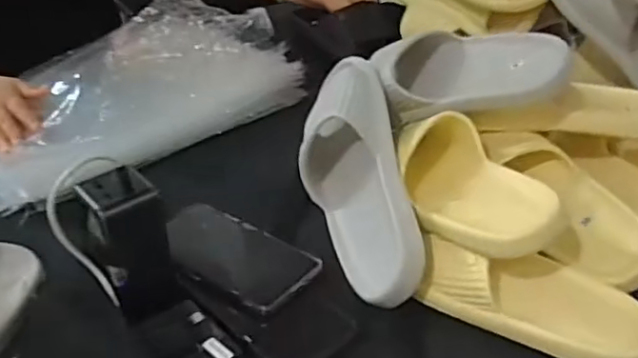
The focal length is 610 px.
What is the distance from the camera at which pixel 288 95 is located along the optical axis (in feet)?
2.776

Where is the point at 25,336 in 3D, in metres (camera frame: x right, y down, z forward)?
(-0.226, 0.121, 0.468)

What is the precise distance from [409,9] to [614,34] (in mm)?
286

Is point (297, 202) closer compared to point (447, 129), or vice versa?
point (447, 129)

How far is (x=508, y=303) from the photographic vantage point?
0.516m

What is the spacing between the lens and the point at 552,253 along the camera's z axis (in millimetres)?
569

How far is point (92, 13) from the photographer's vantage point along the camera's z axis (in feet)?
3.865

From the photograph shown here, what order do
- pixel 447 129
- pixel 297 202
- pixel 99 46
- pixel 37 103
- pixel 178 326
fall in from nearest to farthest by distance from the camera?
pixel 178 326, pixel 447 129, pixel 297 202, pixel 37 103, pixel 99 46

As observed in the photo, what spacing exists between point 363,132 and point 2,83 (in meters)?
0.569

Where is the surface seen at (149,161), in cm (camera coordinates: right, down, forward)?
(-19.5, -2.0, 69.7)

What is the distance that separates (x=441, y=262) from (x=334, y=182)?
0.459ft

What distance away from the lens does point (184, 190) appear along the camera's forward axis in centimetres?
65.3

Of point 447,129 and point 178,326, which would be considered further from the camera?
point 447,129

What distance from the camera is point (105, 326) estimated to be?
45.8 centimetres

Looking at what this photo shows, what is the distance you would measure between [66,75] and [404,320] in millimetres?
622

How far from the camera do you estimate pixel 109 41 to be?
92.9 cm

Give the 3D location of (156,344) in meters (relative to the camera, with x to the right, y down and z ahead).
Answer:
(-0.119, 0.121, 0.447)

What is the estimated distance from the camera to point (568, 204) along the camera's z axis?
58.4 cm

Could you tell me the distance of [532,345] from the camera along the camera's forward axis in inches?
18.85

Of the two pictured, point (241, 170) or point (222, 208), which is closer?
point (222, 208)

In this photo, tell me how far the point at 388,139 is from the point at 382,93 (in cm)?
5.9

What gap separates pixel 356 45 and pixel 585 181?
439mm

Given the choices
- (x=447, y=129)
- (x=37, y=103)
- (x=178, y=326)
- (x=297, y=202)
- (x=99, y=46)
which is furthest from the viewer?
(x=99, y=46)
